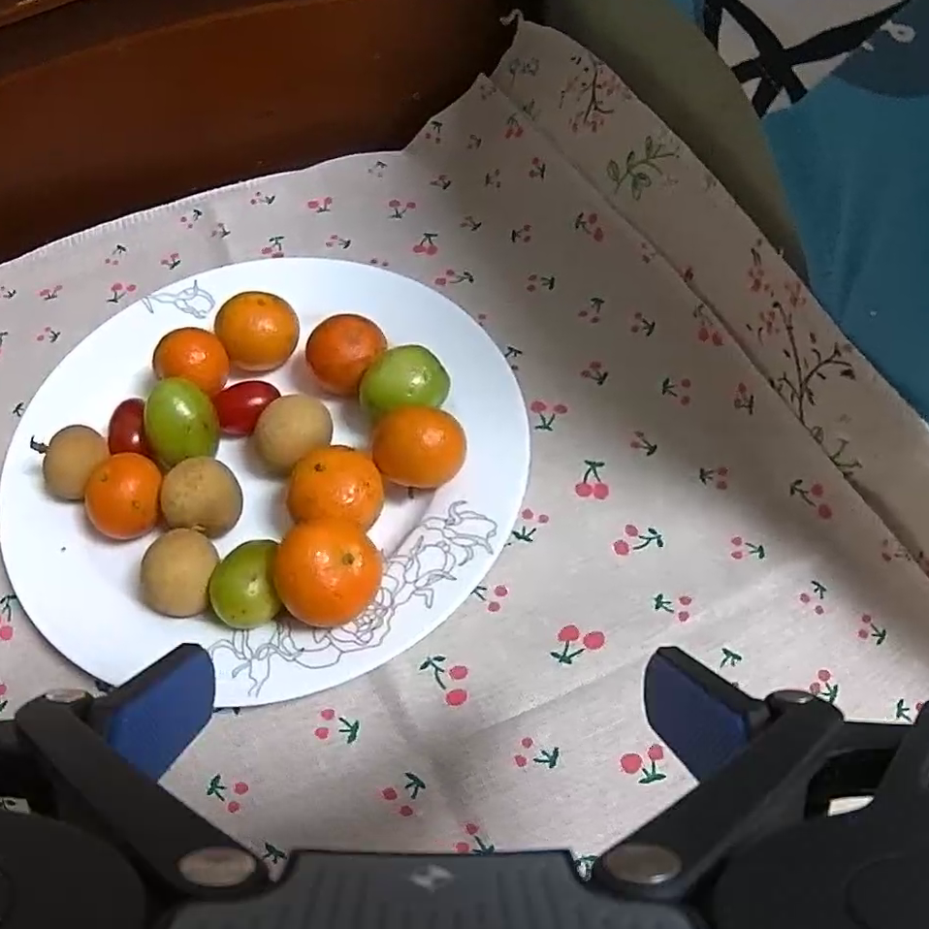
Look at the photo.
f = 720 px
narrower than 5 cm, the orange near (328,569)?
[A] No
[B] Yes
B
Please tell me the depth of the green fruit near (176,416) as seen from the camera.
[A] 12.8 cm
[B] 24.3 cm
B
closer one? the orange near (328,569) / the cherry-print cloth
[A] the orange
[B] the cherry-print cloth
A
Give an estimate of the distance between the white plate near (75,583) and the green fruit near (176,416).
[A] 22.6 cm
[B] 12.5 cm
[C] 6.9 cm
C
